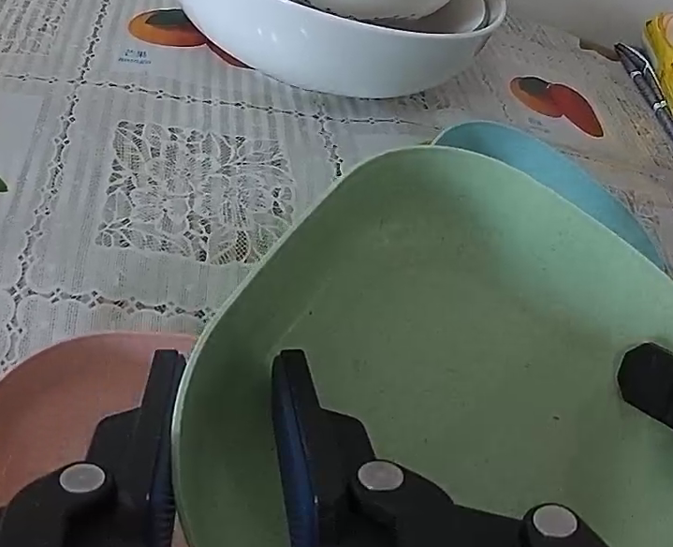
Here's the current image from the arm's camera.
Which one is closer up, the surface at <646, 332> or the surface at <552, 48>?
surface at <646, 332>
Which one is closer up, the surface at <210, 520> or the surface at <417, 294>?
surface at <210, 520>
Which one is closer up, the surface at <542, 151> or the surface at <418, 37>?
surface at <418, 37>
